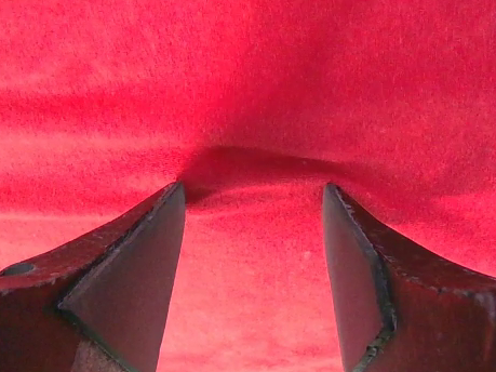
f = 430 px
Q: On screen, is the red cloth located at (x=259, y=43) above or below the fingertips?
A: above
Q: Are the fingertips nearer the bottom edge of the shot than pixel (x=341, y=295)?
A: no
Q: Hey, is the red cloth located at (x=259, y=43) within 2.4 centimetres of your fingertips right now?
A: no
